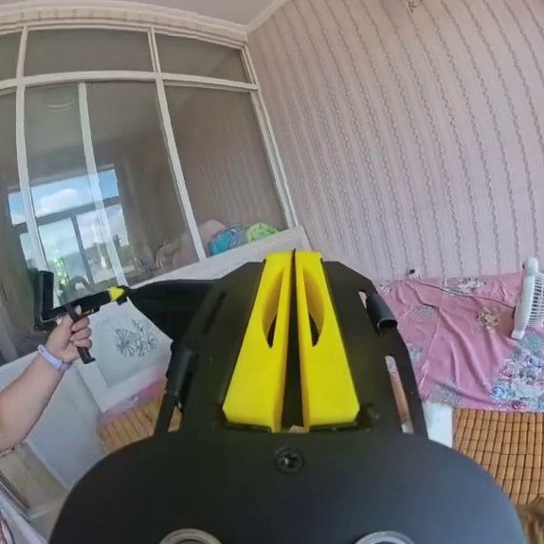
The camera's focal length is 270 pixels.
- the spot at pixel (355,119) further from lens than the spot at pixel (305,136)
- Nope
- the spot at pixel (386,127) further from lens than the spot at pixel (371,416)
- Yep
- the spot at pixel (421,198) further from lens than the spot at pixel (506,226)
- Yep
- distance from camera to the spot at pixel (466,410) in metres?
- The spot at pixel (466,410) sits about 0.66 m away.
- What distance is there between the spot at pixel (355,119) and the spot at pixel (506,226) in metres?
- That's roughly 1.33 m.
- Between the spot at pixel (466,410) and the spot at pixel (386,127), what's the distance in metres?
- approx 1.78 m
